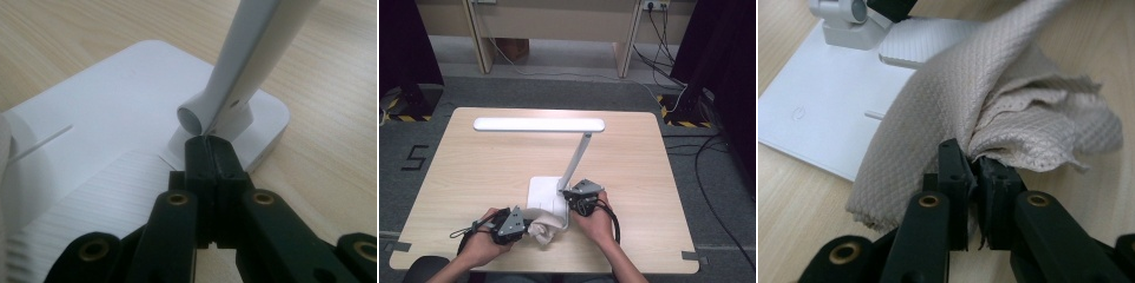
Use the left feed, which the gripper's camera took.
Question: From where the camera stands, is the spot at (212, 157) or the spot at (310, 156) closer?
Answer: The spot at (212, 157)

Question: For this image, determine the depth of the spot at (132, 174). I need it in centimetres.
Answer: 11.2 cm

Question: does the spot at (132, 235) sit closer to the lens than the spot at (19, 89) does
Return a boolean.
Answer: True

Question: Give me the depth of the spot at (335, 148). I need it in centimetres.
Answer: 15.0 cm

Question: Distance of the spot at (310, 156) relative to the spot at (132, 174)? I need it in centimetres.
Answer: 10.0 cm

Question: Estimate the distance between the camera and the spot at (193, 67). I need it in centimetres.
Answer: 16.8 cm

Question: Distance between the spot at (132, 235) and the spot at (193, 67) please
I need it in centimetres.
Answer: 12.7 cm

